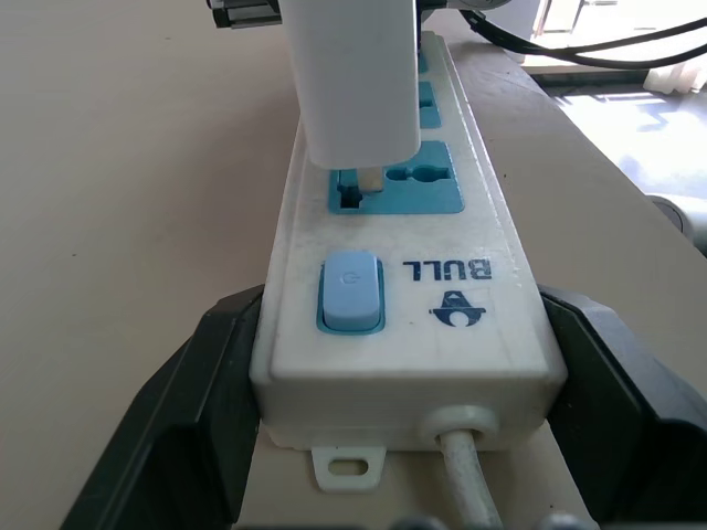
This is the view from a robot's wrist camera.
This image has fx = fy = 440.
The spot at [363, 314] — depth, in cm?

8.2cm

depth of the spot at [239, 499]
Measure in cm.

7.3cm

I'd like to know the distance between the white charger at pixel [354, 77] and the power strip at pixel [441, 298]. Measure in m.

0.045m

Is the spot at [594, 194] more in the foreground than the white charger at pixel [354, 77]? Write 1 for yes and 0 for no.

0

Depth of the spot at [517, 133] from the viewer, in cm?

20.8cm

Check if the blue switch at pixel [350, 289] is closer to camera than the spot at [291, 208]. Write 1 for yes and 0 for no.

1

